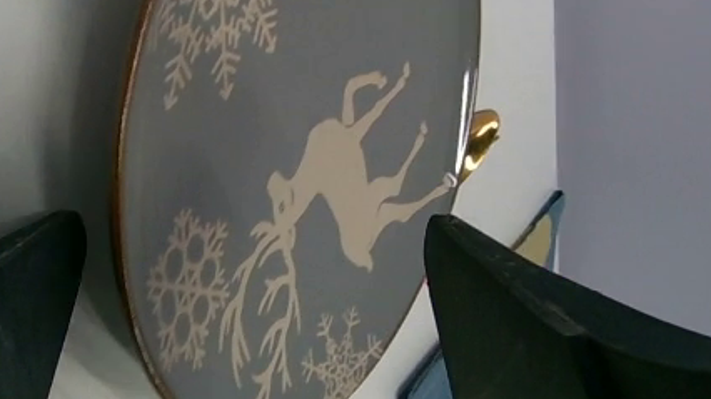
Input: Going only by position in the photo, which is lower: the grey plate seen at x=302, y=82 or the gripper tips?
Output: the gripper tips
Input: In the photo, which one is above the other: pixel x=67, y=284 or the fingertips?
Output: the fingertips
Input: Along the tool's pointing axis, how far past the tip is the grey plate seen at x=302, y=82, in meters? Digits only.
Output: 0.070
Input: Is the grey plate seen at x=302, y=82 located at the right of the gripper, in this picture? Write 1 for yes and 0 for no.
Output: 1
